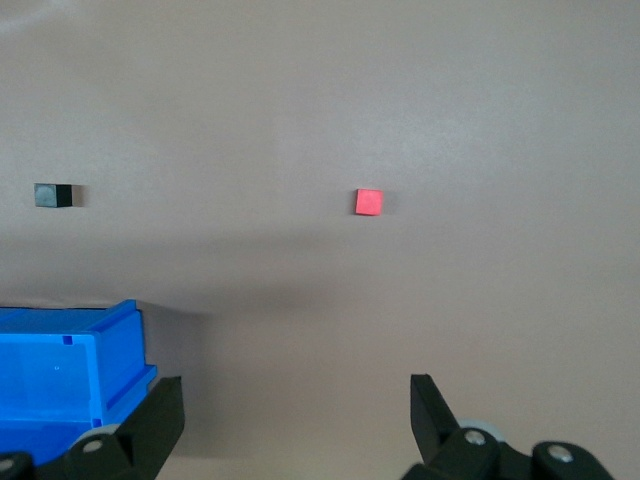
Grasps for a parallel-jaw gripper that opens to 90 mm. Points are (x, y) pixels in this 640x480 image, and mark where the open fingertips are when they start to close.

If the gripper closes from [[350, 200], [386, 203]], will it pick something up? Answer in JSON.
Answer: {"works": true}

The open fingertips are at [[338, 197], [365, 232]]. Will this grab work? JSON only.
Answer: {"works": false, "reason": "slips"}

